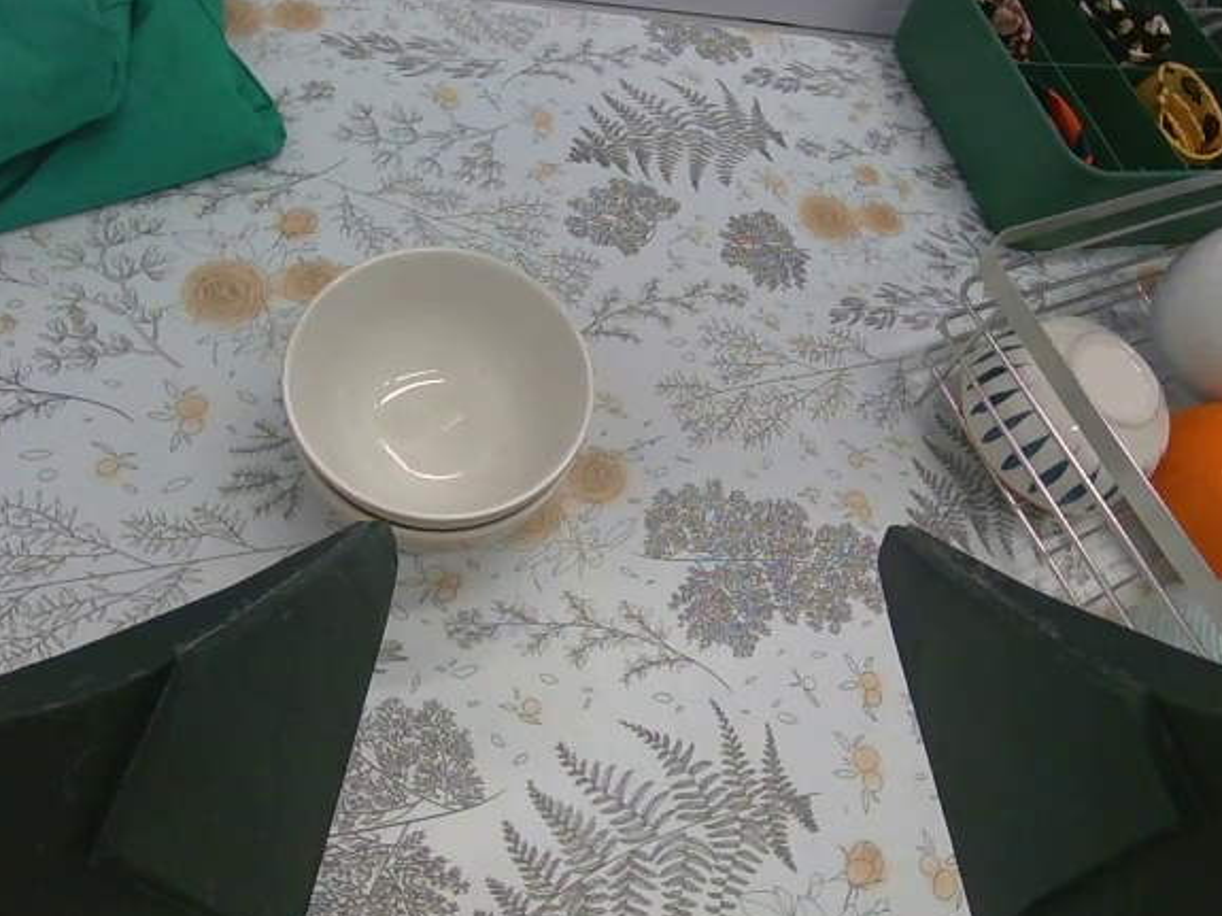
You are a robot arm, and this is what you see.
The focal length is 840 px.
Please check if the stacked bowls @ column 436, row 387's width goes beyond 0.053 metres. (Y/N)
Y

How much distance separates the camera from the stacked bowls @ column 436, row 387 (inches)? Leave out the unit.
14.1

